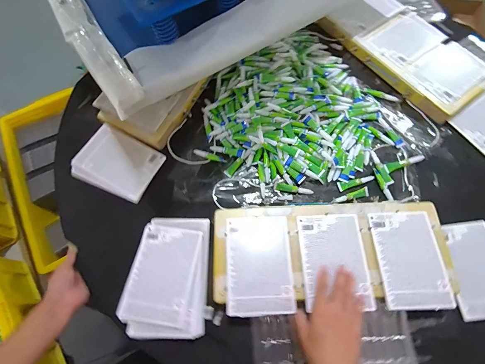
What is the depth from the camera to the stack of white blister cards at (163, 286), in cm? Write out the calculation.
Edges: (163, 217), (163, 339)
True size across the view ~ 22.6 cm
Size in pixels = 339 - 217 = 122 px
Focal length ~ 270 px
Depth = focal length * true size / size in pixels = 270 * 22.6 / 122 = 50.0 cm
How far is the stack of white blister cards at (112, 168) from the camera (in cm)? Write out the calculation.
Edges: (82, 147), (149, 183)
True size across the view ~ 16.8 cm
Size in pixels = sqrt((149 - 82)**2 + (183 - 147)**2) = 76 px
Depth = focal length * true size / size in pixels = 270 * 16.8 / 76 = 59.7 cm
